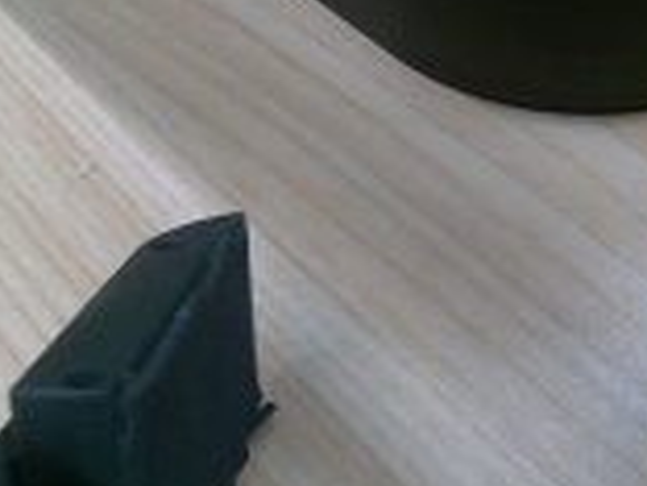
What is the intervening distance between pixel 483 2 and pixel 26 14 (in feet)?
0.242

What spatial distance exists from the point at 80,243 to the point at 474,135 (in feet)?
0.176

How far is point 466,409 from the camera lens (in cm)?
10.5

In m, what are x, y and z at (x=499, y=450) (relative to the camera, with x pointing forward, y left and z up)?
(0.102, -0.020, -0.024)

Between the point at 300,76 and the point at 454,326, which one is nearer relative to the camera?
the point at 454,326

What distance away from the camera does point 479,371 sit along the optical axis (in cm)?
10.7

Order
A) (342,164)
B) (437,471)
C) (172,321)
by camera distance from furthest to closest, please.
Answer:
(342,164) → (437,471) → (172,321)

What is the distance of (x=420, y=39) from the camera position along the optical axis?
0.395 ft

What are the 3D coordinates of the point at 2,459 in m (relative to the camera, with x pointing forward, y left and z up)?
(0.065, 0.021, -0.014)

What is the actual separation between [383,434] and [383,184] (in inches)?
1.33

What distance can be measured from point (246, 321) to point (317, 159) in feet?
0.130

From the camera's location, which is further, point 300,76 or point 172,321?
point 300,76

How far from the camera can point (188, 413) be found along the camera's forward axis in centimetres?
7.4

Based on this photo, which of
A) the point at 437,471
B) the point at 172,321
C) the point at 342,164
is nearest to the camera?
the point at 172,321

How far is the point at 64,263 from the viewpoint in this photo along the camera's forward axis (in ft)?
0.397

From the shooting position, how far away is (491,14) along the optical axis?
0.353ft

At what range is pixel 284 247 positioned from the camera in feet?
0.387

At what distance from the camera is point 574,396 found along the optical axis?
0.103 m

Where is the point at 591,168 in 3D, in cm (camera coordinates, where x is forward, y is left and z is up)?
(11.8, -3.6, 1.0)

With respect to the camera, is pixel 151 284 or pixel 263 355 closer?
pixel 151 284

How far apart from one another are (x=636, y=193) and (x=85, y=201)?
7.3cm

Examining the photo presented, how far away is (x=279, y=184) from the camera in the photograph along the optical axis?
123mm
